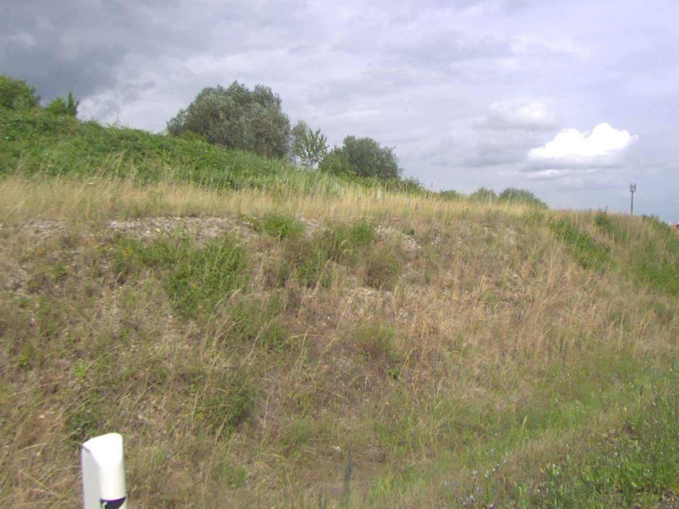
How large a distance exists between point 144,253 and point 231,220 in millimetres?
1989

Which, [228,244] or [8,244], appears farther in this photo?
[228,244]

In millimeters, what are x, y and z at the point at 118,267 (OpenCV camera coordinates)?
(-2432, 136, 6289)

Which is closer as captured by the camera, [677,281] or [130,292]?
[130,292]

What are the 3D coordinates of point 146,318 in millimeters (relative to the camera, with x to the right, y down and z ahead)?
(-1962, 633, 5805)

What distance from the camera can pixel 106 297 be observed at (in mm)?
5901

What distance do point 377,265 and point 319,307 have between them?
5.04 ft

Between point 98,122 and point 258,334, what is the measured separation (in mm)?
19762

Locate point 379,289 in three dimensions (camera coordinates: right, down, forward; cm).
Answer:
(58, 49, 813)

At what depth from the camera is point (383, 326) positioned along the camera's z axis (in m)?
7.02

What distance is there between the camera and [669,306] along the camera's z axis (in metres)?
12.2

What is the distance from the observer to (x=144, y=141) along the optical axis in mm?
22226

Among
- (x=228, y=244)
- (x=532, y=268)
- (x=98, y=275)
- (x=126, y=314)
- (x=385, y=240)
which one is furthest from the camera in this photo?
(x=532, y=268)

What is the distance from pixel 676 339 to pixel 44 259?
11015 mm

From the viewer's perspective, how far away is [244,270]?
7.13m

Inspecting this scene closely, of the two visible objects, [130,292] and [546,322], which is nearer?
[130,292]

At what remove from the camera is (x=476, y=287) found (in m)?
9.61

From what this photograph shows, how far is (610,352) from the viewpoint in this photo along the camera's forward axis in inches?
354

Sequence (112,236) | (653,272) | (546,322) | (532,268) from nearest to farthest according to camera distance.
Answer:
(112,236), (546,322), (532,268), (653,272)

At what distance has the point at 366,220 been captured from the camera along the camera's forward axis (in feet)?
32.5

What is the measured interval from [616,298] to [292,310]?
28.2ft

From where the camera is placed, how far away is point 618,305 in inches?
453

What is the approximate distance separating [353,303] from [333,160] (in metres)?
55.1
